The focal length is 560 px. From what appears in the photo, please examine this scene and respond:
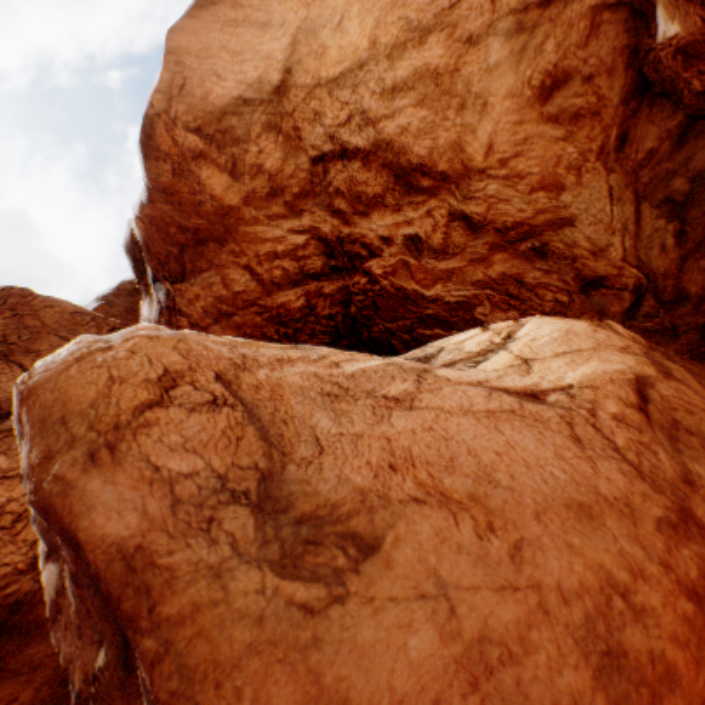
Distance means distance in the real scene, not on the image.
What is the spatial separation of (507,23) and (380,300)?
9.35 m

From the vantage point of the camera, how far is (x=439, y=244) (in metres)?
17.3

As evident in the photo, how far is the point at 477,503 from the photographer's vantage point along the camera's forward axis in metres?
4.76

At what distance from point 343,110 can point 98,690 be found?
14.8 m

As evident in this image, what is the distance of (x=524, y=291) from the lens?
57.4 feet

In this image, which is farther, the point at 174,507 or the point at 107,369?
the point at 107,369

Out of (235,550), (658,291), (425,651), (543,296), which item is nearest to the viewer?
(425,651)

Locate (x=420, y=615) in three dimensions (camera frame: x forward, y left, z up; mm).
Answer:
(3971, -495, -1861)

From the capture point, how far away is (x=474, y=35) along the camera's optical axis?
15516mm

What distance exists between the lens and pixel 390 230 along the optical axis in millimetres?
17543

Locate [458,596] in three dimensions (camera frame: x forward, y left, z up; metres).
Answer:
(4.02, -0.78, -1.76)

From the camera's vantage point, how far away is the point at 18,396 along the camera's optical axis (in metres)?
6.03

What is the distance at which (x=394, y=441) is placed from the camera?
17.7 ft

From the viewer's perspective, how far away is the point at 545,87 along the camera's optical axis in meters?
15.0

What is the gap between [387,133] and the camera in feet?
52.0

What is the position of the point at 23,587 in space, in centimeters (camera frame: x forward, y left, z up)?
(1301, 731, -524)

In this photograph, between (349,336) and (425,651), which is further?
(349,336)

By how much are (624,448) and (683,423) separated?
1077mm

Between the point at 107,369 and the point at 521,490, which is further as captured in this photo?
the point at 107,369

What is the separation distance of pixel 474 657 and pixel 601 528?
1573mm

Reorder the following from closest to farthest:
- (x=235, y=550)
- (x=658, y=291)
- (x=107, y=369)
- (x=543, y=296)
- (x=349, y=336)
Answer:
1. (x=235, y=550)
2. (x=107, y=369)
3. (x=658, y=291)
4. (x=543, y=296)
5. (x=349, y=336)

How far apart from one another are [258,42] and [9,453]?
533 inches

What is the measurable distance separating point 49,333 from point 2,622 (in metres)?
13.3
